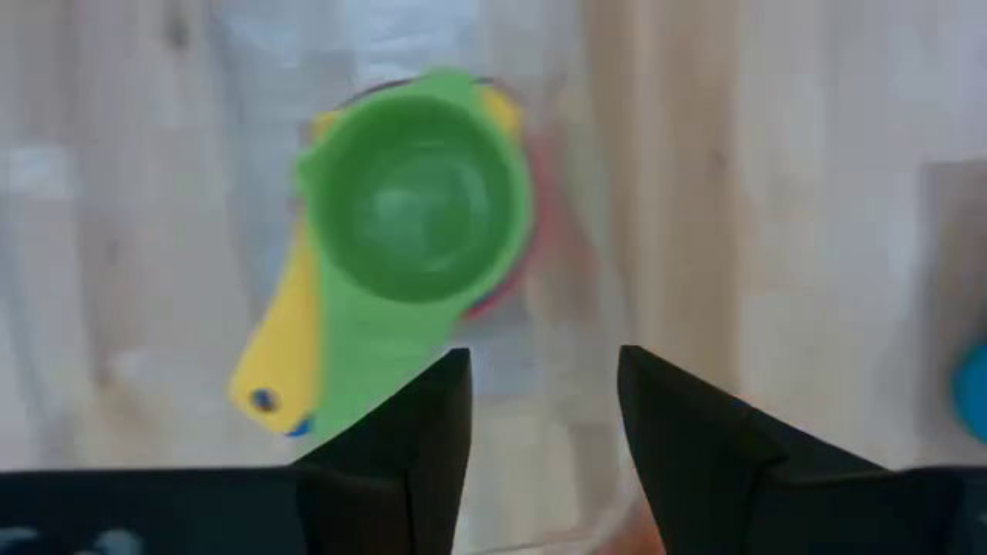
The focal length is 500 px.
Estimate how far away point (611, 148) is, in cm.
23.5
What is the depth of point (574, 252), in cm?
23.7
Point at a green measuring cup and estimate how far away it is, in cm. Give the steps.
Pixel: (412, 176)
Endpoints: (322, 259), (525, 246)
Apparent size = √((525 − 322)² + (259 − 246)²) = 203 px
True size ≈ 6.6 cm
Distance = focal length × true size ÷ apparent size = 500 × 6.6 ÷ 203 = 16.3 cm
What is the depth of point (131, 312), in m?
0.234
